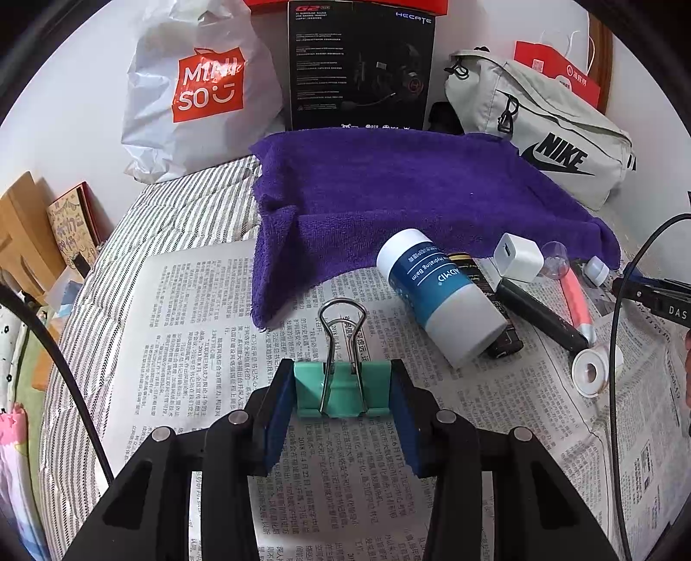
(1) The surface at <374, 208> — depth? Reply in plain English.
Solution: The distance from the camera to the surface at <374, 208> is 8.3 inches.
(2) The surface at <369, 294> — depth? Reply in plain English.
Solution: The distance from the camera to the surface at <369, 294> is 6.2 inches.
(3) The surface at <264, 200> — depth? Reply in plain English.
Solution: The distance from the camera to the surface at <264, 200> is 5.5 inches.
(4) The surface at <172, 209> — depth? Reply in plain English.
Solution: The distance from the camera to the surface at <172, 209> is 9.2 inches.
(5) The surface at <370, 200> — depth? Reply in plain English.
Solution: The distance from the camera to the surface at <370, 200> is 8.6 inches.
